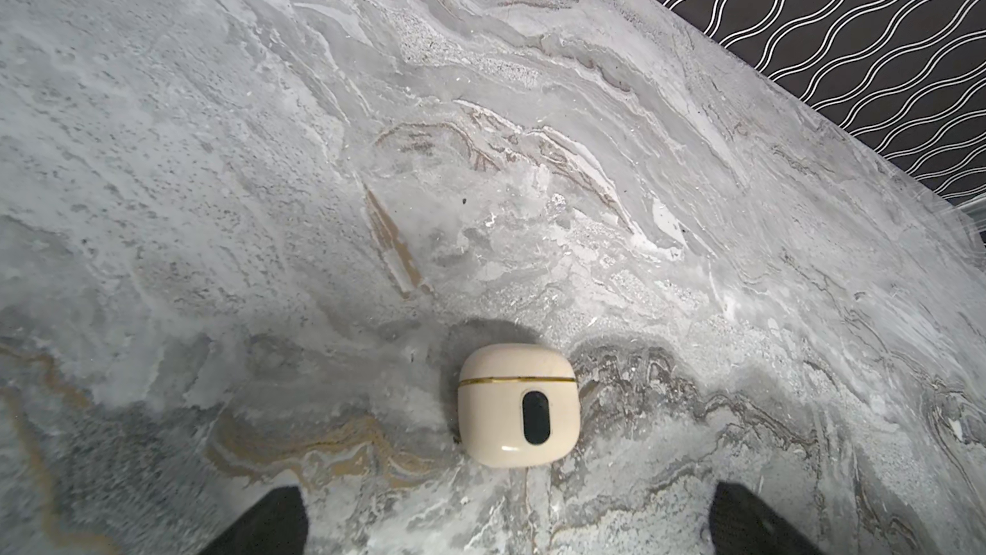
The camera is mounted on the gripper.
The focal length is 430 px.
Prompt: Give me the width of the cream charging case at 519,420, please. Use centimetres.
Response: 5.1

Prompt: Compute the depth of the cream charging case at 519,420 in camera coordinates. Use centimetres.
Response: 16.7

